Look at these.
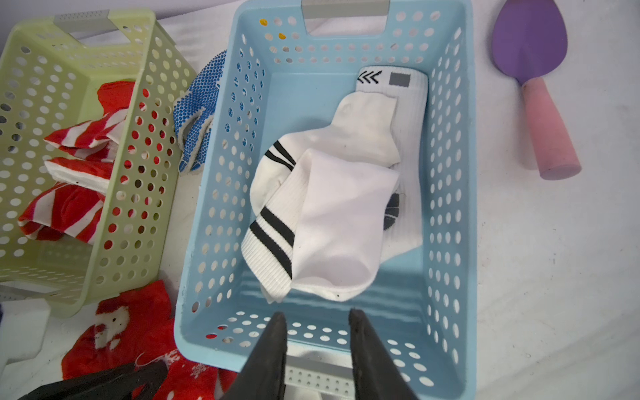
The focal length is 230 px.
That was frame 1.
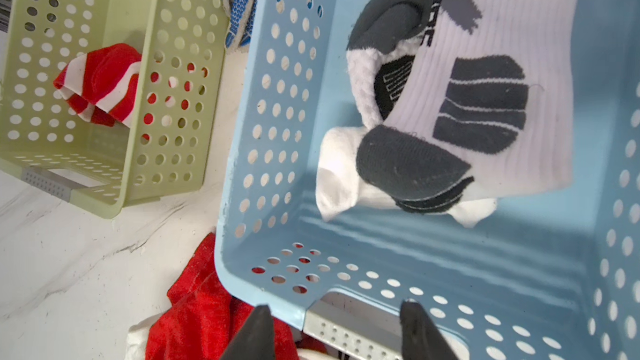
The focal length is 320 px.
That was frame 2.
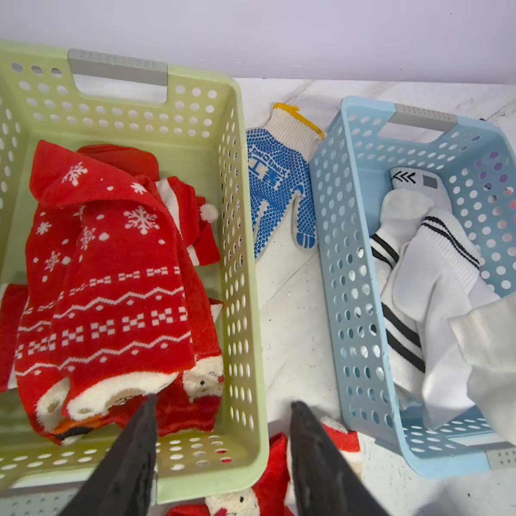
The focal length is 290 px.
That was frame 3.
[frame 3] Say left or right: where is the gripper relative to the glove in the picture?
Left
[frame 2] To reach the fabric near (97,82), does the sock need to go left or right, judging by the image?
Left
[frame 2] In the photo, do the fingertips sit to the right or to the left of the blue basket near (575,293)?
Left
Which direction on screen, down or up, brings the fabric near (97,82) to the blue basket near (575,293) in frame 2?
Down
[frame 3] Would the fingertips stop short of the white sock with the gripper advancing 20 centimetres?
Yep
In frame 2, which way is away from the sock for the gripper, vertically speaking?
Down
